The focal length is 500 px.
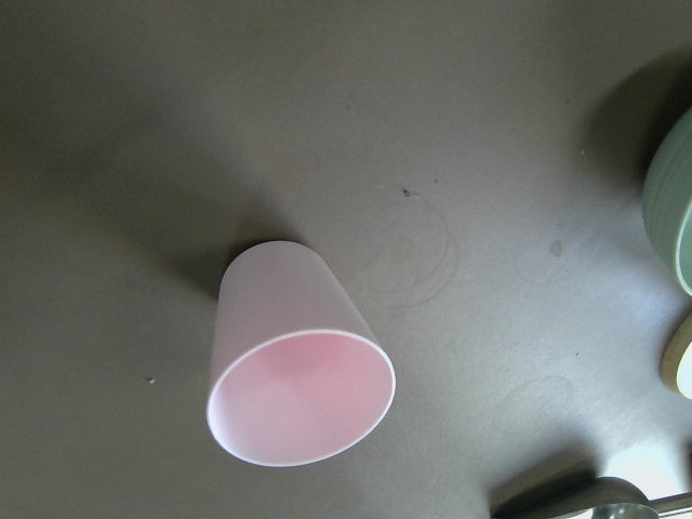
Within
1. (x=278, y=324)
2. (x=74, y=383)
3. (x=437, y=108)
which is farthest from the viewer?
(x=74, y=383)

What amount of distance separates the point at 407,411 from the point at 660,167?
219mm

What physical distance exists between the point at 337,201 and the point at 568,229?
0.483ft

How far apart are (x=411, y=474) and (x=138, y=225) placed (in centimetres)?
29.4

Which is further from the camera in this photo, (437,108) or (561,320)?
(561,320)

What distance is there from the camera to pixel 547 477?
0.46 meters

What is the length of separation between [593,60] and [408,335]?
181 millimetres

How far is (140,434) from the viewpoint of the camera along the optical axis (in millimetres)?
300

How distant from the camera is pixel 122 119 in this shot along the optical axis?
0.20 metres

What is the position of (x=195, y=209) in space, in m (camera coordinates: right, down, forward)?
(-0.071, -0.023, 0.233)

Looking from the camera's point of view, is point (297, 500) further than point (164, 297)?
Yes

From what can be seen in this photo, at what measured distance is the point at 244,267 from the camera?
0.773 ft

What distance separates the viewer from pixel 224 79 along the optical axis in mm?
206

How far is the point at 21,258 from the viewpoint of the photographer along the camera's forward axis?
224 mm

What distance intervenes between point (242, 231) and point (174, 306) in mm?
55

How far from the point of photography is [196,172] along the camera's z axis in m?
0.22

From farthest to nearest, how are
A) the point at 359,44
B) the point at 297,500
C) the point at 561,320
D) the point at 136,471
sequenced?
1. the point at 297,500
2. the point at 561,320
3. the point at 136,471
4. the point at 359,44

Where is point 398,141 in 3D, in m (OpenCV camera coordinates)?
(0.025, -0.056, 0.241)

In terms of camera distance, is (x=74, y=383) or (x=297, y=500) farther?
(x=297, y=500)

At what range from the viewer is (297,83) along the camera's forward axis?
0.21 m

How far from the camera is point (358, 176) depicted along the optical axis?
0.24 meters

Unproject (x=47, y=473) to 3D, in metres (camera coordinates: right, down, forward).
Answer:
(-0.180, 0.129, 0.298)

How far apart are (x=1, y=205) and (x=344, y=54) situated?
15.8cm
